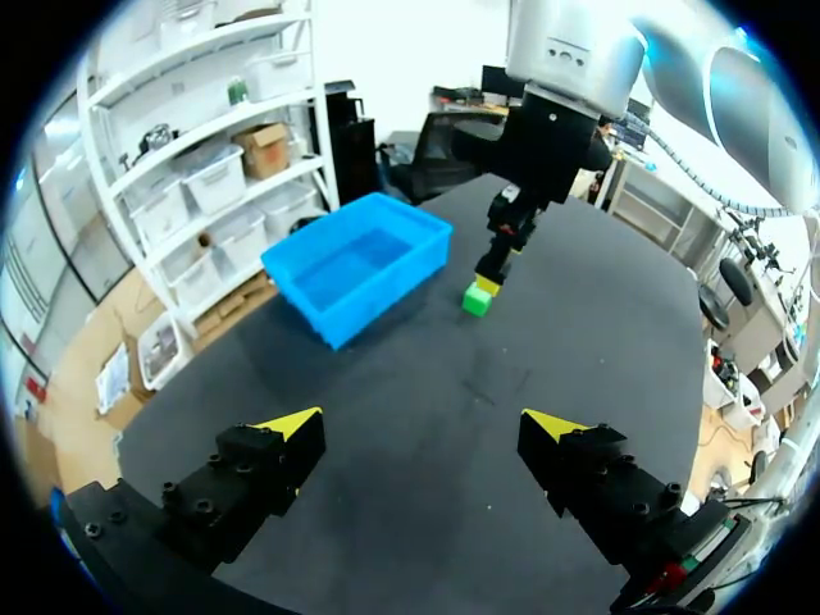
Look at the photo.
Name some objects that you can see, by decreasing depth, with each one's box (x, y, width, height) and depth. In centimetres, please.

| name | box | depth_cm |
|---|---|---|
| white plastic bin | [258, 182, 67, 59] | 135.0 |
| black office chair | [378, 111, 127, 94] | 120.2 |
| white plastic bin | [211, 208, 57, 62] | 112.4 |
| cardboard box | [233, 123, 57, 56] | 96.1 |
| white plastic bin | [183, 145, 63, 69] | 81.3 |
| blue plastic bin | [261, 193, 191, 157] | 41.1 |

